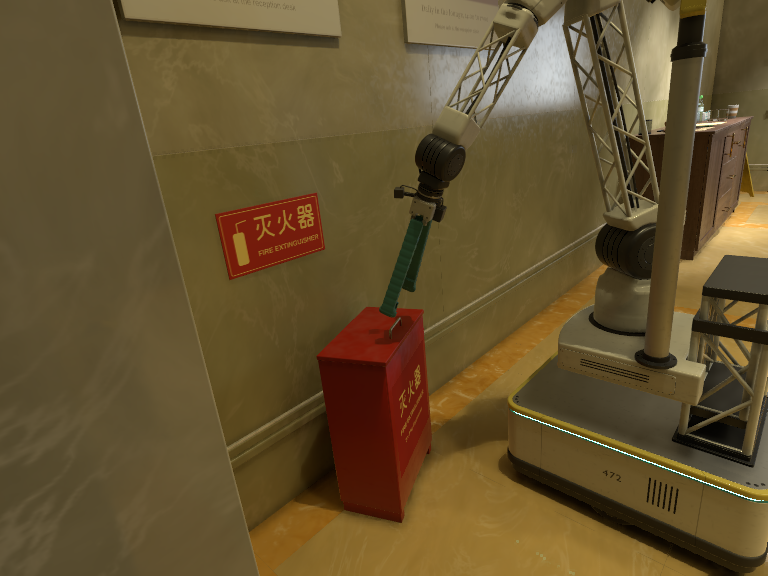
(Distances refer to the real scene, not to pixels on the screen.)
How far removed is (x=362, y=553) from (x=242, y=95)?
1.269 metres

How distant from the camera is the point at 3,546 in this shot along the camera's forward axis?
319mm

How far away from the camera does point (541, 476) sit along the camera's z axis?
1382 mm

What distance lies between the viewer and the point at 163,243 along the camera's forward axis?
36.6cm

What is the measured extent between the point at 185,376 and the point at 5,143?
211 mm

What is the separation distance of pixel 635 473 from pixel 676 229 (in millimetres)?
633

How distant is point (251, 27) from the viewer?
1.131 m

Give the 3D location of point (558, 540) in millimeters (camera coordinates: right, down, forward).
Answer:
(477, 691, 1250)

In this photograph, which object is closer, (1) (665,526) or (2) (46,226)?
(2) (46,226)

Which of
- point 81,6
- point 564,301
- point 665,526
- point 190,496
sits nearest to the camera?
point 81,6

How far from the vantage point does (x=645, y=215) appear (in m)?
1.162

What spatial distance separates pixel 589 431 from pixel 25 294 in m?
1.286

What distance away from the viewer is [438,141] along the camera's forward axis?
104.6cm

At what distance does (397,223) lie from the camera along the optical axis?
1666mm

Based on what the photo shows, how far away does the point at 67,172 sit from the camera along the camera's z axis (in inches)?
12.29

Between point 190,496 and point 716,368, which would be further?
point 716,368

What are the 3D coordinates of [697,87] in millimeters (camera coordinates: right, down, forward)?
(608, -389, 886)

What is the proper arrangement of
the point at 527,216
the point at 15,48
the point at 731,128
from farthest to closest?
the point at 731,128 > the point at 527,216 > the point at 15,48

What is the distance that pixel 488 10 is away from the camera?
1.836 meters

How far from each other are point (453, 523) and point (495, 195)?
141.2 cm

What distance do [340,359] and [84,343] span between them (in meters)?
0.898

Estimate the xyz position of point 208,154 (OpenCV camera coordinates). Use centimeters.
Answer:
(-43.1, -32.8, 112.1)

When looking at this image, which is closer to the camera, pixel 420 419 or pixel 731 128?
pixel 420 419
